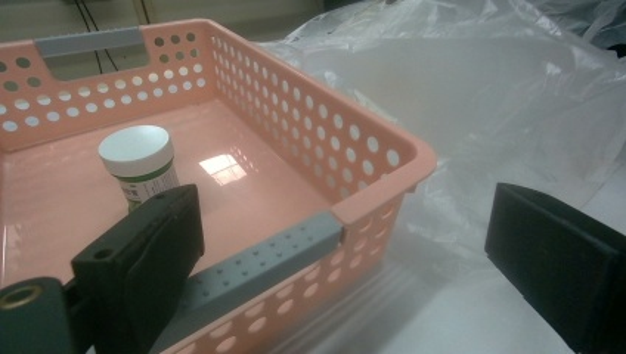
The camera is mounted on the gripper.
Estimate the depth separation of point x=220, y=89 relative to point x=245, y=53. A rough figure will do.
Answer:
The depth of point x=220, y=89 minus the depth of point x=245, y=53 comes out to 3 inches.
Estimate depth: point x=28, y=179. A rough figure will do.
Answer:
Relative to the camera, point x=28, y=179 sits at a depth of 10 inches.
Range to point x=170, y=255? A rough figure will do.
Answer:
From where the picture was taken, point x=170, y=255 is about 3 inches away.
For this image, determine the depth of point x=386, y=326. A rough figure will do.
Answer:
Point x=386, y=326 lies at roughly 7 inches from the camera.
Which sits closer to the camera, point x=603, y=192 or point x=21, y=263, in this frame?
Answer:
The nearer to the camera, of point x=603, y=192 and point x=21, y=263, is point x=21, y=263.
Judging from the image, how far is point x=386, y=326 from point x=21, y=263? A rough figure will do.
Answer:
The distance from point x=386, y=326 to point x=21, y=263 is 9 inches.
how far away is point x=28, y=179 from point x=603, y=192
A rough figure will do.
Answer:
The direct distance between point x=603, y=192 and point x=28, y=179 works out to 18 inches.
